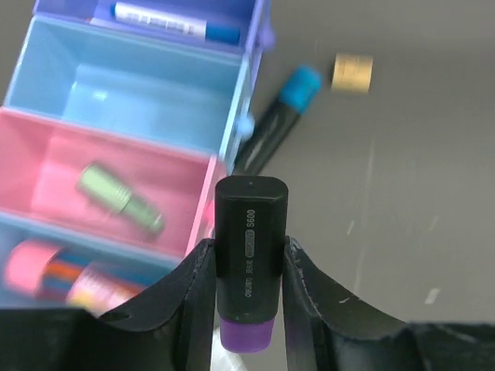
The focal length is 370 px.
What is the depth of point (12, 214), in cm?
25.8
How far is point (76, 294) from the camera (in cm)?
27.5
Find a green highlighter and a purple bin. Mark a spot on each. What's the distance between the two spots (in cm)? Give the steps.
Green highlighter: pixel (97, 182), depth ≈ 31.2 cm
Purple bin: pixel (234, 4), depth ≈ 31.5 cm
Difference in the image plane ≈ 19.5 cm
Depth difference = 31.5 - 31.2 = 0.3 cm
Total distance = sqrt(difference in the image plane^2 + depth difference^2) = sqrt(19.5^2 + 0.3^2) = 19.5 cm
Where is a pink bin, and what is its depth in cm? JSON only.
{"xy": [34, 158], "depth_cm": 31.6}
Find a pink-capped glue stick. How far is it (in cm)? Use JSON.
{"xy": [46, 270], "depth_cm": 28.1}
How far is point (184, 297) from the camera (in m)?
0.087
